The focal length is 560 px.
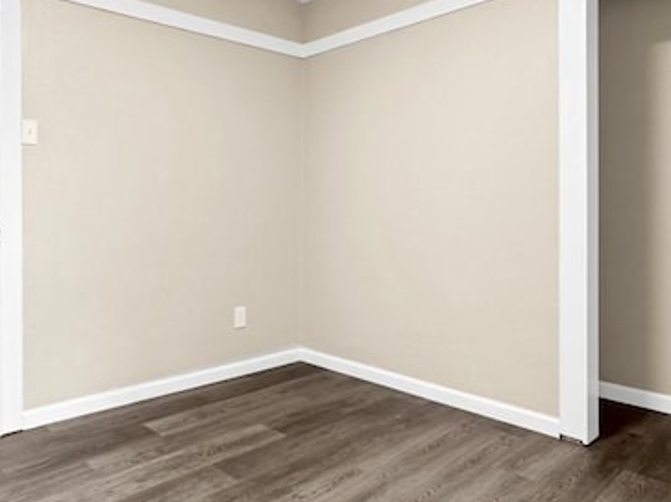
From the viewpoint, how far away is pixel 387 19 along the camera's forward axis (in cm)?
360

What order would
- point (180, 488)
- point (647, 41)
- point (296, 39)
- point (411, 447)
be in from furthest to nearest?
point (296, 39) → point (647, 41) → point (411, 447) → point (180, 488)

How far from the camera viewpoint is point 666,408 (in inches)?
136

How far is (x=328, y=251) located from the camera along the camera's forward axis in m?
4.12

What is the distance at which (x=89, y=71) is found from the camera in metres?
2.90

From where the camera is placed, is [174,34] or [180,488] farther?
[174,34]

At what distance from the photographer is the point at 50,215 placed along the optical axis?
9.14ft

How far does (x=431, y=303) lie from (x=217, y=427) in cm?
147

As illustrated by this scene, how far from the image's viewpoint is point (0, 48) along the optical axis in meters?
2.53

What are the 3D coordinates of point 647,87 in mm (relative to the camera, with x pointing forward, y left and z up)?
(3433, -1762, 953)

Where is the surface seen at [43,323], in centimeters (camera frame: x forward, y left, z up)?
(279, 155, -39)

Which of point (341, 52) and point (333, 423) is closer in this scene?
point (333, 423)

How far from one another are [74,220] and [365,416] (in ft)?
6.37

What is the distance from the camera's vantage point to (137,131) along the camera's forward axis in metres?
3.15

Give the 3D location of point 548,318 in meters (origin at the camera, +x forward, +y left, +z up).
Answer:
(3.07, -1.06, -0.33)

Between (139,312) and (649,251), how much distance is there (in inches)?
118

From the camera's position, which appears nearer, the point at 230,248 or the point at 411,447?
the point at 411,447

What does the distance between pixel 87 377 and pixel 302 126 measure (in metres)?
2.34

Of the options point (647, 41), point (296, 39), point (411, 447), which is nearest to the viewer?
point (411, 447)

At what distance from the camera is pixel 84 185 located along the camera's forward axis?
115 inches

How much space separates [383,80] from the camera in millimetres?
3667

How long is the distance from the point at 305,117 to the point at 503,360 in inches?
86.1

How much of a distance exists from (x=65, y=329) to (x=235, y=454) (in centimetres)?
115
